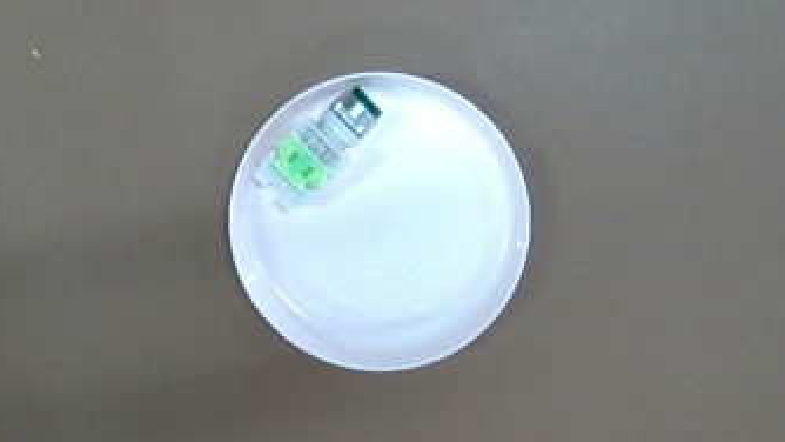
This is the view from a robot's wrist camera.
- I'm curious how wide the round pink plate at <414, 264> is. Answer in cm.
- ~18.6 centimetres
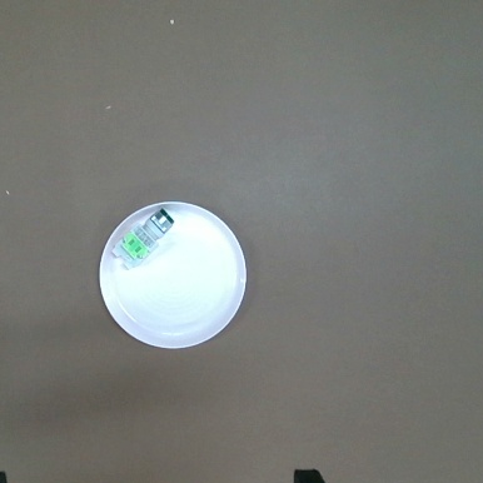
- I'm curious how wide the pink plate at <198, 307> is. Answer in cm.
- ~18.7 centimetres
